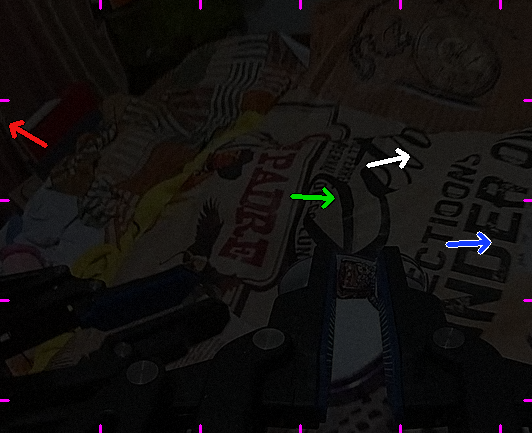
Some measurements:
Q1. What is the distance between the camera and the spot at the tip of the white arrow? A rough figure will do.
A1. Approx. 38cm.

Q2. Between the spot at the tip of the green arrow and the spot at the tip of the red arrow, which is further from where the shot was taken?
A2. The spot at the tip of the red arrow.

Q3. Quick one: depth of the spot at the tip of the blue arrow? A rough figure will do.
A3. Approx. 26cm.

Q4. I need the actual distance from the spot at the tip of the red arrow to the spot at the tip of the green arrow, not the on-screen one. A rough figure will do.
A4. Approx. 165cm.

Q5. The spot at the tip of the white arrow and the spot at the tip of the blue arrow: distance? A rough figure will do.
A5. Approx. 15cm.

